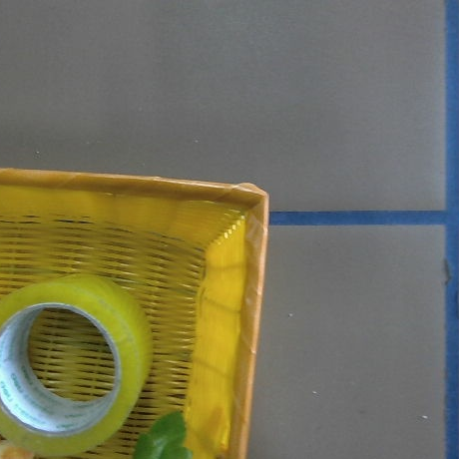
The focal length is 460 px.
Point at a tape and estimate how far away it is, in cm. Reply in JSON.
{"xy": [52, 424], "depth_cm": 29.6}
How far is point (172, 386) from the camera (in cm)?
33.2
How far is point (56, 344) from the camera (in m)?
0.33
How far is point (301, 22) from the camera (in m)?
0.33
